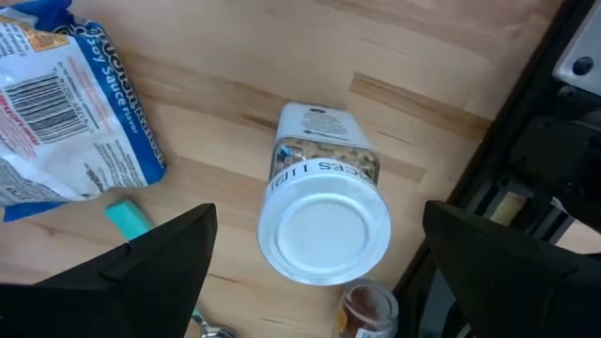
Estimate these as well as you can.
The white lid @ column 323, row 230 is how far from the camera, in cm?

The white lid @ column 323, row 230 sits 9.9cm from the camera.

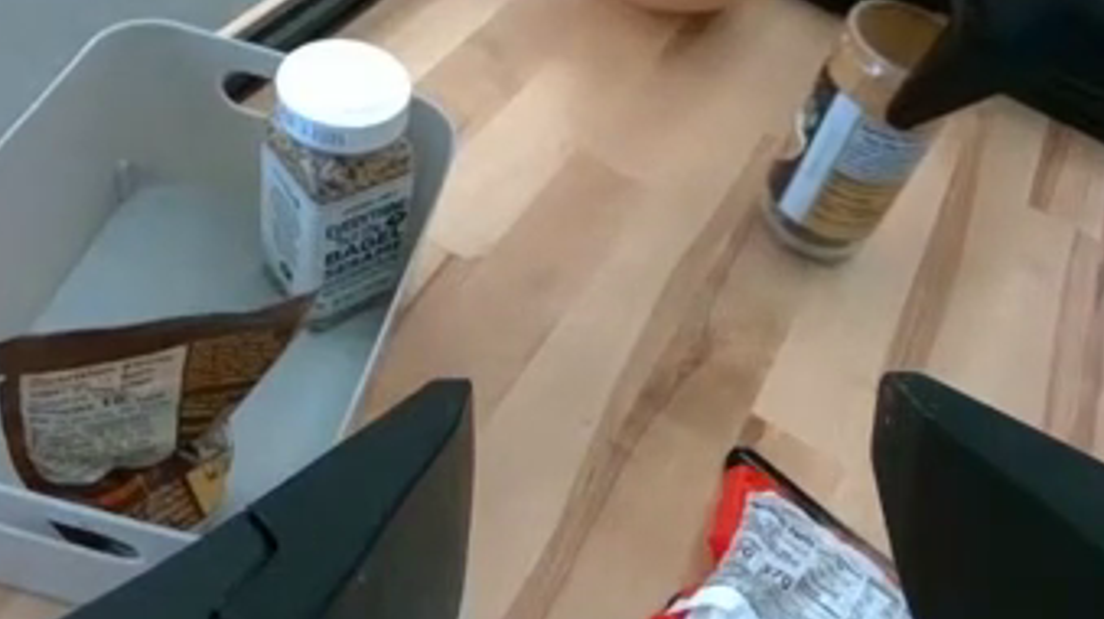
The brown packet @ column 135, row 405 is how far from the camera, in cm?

The brown packet @ column 135, row 405 sits 28.3cm from the camera.

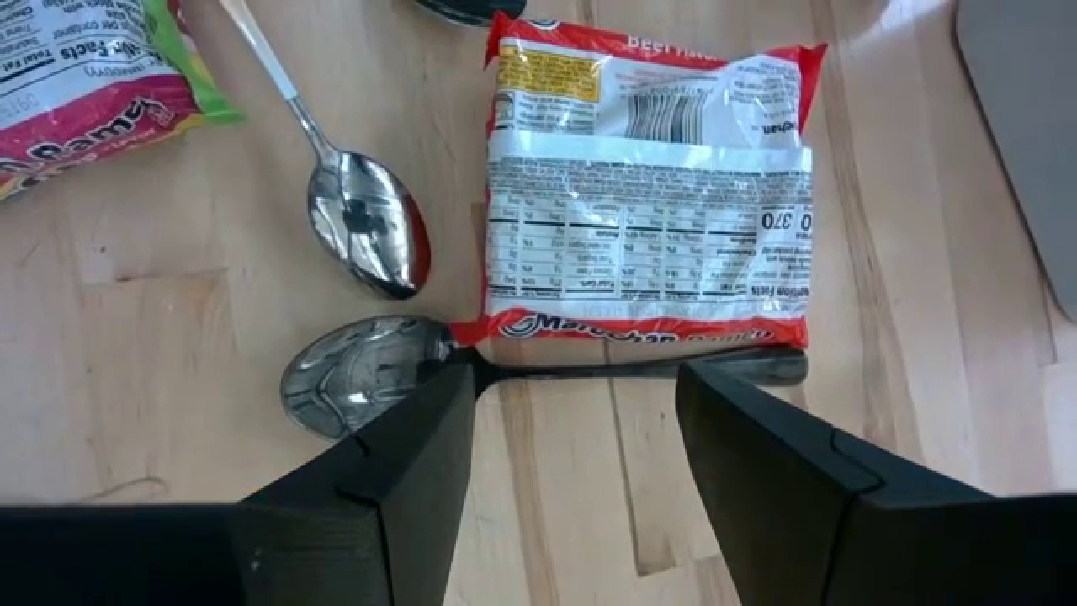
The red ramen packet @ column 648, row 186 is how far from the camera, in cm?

The red ramen packet @ column 648, row 186 sits 18.8cm from the camera.

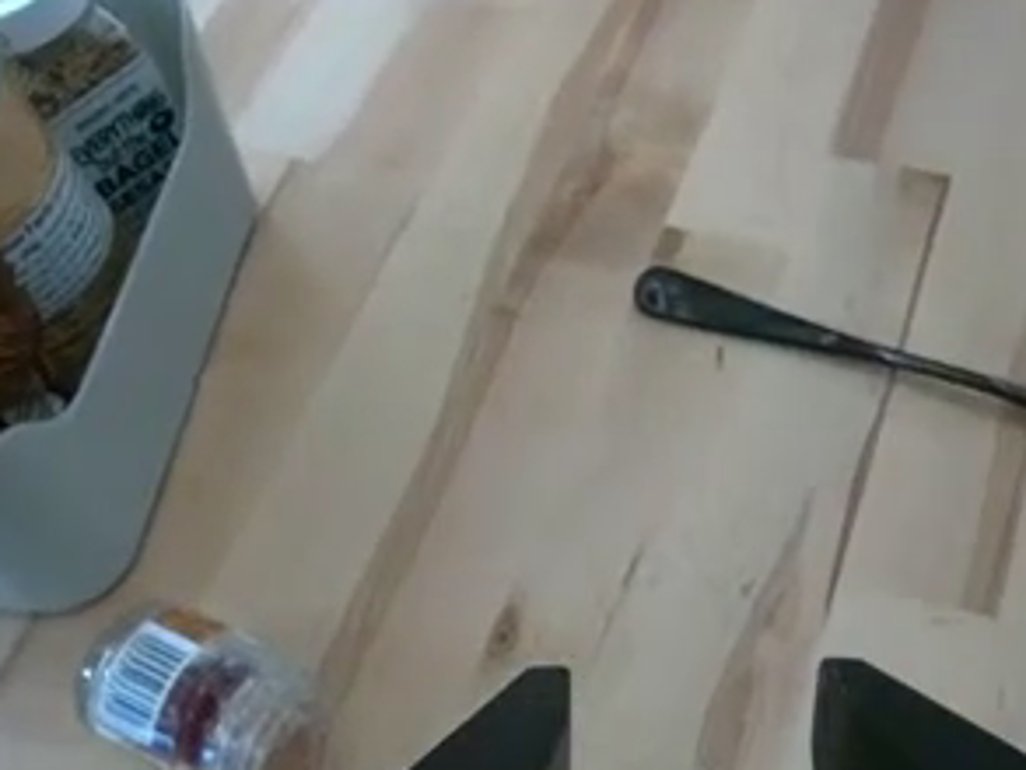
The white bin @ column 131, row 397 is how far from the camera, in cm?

The white bin @ column 131, row 397 sits 33.4cm from the camera.

